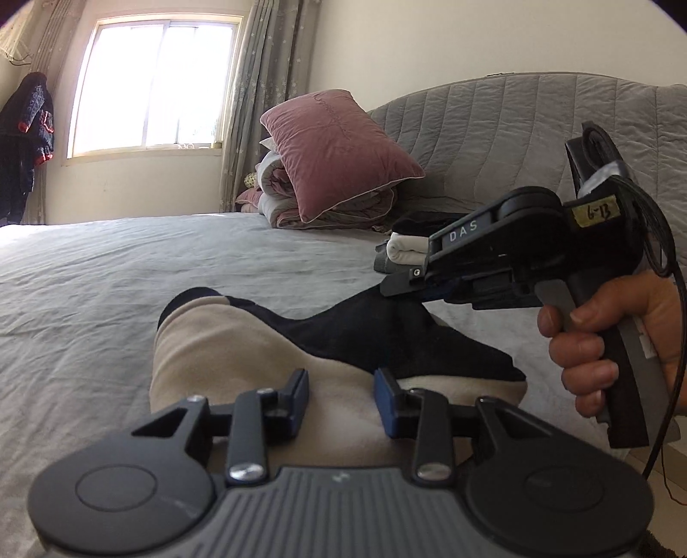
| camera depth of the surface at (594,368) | 4.8 in. |
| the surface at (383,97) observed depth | 60.0 in. |
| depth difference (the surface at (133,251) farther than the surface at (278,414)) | 19.8 in. |
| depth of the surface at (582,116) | 23.1 in. |
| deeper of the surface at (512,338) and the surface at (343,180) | The surface at (343,180). |
